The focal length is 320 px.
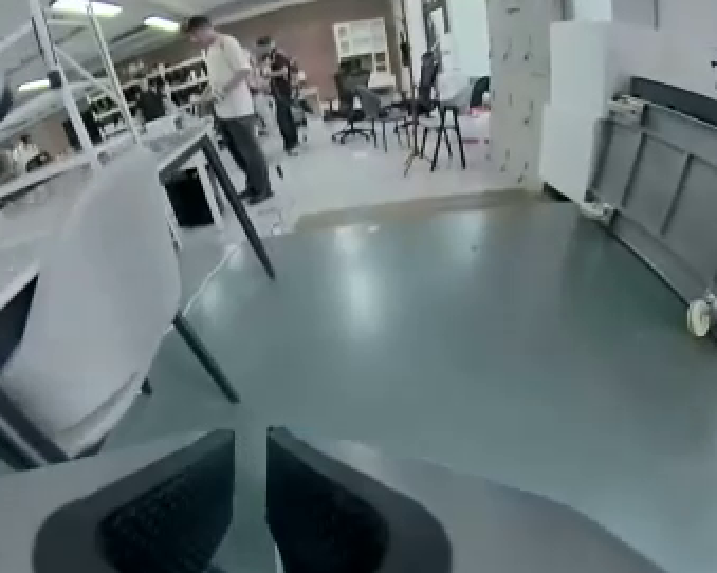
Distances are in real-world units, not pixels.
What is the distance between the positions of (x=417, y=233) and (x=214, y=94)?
208.7 centimetres

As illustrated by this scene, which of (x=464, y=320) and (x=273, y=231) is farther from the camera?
(x=273, y=231)

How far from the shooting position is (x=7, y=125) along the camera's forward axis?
1.047 metres

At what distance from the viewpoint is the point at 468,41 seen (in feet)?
11.413

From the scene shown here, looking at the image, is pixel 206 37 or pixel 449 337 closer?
pixel 449 337

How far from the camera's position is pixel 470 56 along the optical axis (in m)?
3.570

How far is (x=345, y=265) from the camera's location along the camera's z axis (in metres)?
1.444

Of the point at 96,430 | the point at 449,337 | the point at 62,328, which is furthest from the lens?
the point at 449,337

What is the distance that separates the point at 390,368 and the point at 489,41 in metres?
2.687

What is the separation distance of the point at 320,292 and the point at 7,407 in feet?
3.694

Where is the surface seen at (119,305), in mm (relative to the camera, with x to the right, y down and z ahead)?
(-285, 26, 314)

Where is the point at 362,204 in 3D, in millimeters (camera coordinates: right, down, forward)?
(49, -650, 2546)

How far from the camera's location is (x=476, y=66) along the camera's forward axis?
3.601 meters

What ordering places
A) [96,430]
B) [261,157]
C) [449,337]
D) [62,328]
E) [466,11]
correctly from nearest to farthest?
[62,328] < [96,430] < [449,337] < [261,157] < [466,11]

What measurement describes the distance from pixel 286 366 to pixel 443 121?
2774mm

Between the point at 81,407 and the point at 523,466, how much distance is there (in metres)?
0.923

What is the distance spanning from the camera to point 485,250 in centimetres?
147.6

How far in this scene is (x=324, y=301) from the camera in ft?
4.119

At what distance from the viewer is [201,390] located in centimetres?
92.0

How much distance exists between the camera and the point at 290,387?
940 millimetres

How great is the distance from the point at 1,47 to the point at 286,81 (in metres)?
3.244

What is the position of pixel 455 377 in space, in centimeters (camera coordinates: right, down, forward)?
(29.1, 26.2, 95.9)
